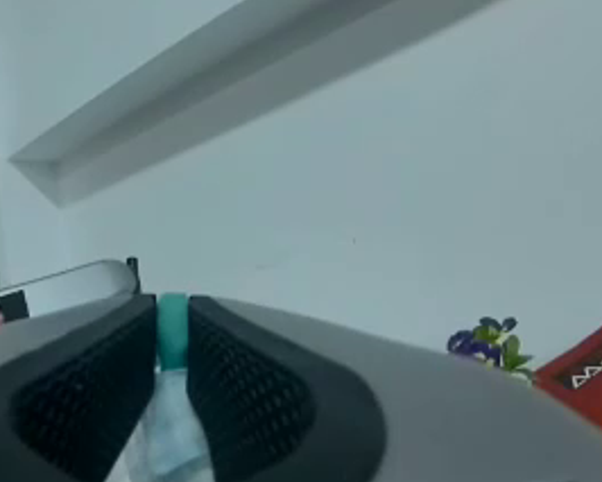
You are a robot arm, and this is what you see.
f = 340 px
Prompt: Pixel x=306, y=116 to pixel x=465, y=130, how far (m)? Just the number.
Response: 0.285

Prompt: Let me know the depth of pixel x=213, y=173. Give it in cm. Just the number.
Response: 70.9

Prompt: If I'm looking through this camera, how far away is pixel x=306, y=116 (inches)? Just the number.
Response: 25.6

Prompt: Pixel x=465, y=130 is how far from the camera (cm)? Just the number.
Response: 59.4

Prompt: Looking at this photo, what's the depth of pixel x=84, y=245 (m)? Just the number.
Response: 0.826

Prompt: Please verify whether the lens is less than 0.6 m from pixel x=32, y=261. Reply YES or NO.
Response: NO

